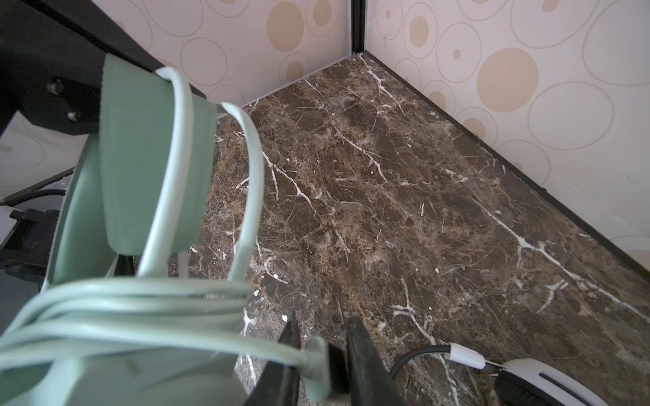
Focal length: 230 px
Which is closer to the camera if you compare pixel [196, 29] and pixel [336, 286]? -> pixel [336, 286]
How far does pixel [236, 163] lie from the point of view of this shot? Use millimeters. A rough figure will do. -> 519 mm
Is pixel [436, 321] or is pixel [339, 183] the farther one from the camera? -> pixel [339, 183]
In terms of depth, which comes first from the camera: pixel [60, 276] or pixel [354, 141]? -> pixel [60, 276]
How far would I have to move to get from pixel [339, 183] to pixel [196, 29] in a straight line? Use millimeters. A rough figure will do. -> 454 mm
